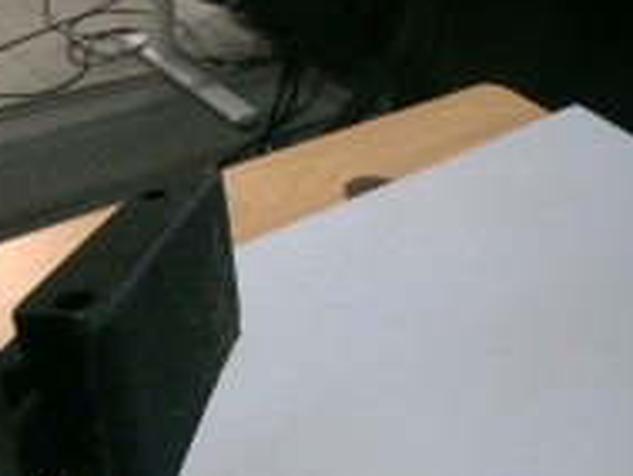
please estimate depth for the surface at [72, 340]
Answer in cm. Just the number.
7.6

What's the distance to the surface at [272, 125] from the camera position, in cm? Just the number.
193.6

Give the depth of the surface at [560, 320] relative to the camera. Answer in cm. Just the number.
43.4

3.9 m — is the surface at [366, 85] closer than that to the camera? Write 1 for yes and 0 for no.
1

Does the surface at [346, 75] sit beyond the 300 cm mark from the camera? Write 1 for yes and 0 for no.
0

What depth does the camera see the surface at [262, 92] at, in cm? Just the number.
210.9

